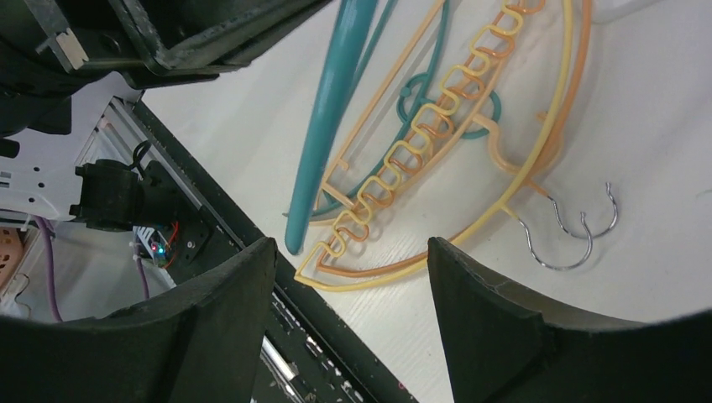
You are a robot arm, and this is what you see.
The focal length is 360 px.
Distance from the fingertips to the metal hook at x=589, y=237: 0.248 metres.
